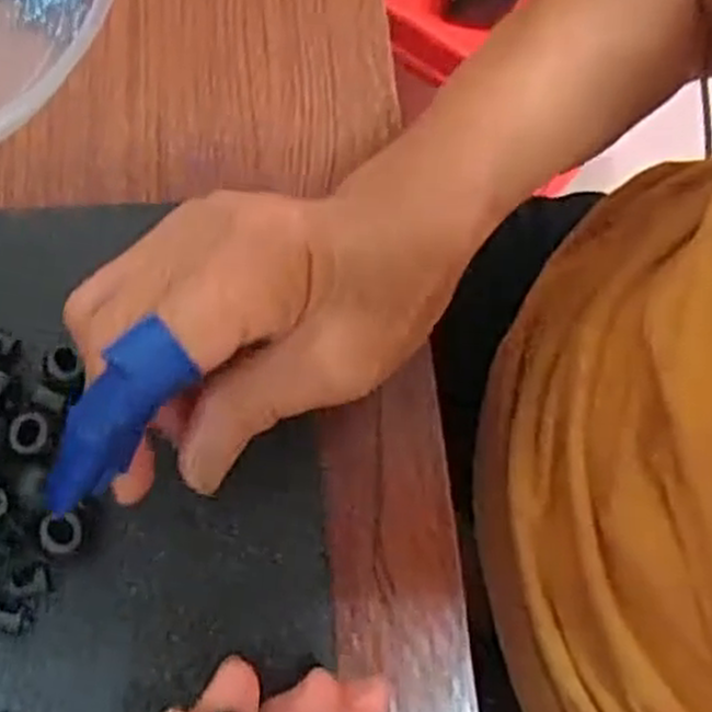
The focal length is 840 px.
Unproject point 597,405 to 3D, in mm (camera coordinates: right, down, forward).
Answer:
(87, 16, 344)

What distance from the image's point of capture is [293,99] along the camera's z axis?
35.2 cm

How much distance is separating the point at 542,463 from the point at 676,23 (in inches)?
6.87

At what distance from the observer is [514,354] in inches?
16.52

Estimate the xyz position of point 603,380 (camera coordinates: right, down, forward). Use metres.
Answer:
(0.090, 0.006, 0.344)

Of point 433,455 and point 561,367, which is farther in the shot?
point 561,367

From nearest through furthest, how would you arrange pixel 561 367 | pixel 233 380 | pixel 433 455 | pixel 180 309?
pixel 180 309 < pixel 233 380 < pixel 433 455 < pixel 561 367

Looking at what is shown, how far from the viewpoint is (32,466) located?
10.74 inches

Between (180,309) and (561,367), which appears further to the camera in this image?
(561,367)

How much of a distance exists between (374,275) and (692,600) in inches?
6.30

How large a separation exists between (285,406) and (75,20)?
8.58 inches

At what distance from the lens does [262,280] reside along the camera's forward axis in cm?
21.4

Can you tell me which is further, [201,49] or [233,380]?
[201,49]

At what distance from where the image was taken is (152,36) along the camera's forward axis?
0.356 metres

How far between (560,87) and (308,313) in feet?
0.447

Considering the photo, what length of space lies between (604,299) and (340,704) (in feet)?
0.628

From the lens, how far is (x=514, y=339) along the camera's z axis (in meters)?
0.424

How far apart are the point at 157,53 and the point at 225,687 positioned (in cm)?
25.6

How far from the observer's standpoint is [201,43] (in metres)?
0.358

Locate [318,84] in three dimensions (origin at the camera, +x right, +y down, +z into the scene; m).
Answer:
(-0.016, -0.119, 0.358)

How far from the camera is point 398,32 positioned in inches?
26.63

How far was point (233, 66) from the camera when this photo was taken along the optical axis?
1.163ft

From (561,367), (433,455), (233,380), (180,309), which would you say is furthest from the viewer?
(561,367)
